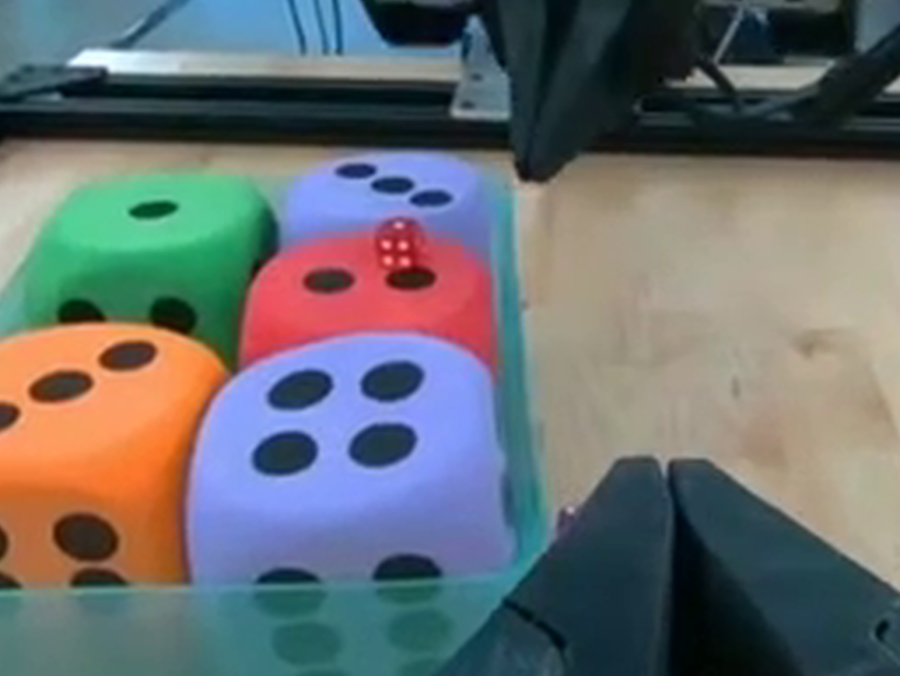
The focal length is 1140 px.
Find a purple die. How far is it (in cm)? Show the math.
Position in the image: (372, 187)
Edges: (287, 192), (492, 210)
Span in the image = sqrt((492 - 287)**2 + (210 - 192)**2) = 206 px
Physical span ~ 8.0 cm
Distance from the camera = focal length * physical span / span in the image = 1140 * 8.0 / 206 = 44.3 cm
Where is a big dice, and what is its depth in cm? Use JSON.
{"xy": [36, 502], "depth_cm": 29.1}
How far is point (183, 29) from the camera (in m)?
3.523
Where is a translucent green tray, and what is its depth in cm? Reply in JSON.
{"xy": [36, 667], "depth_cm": 28.3}
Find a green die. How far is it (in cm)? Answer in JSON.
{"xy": [152, 246], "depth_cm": 40.0}
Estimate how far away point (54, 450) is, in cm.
29.4
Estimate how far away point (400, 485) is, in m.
0.277
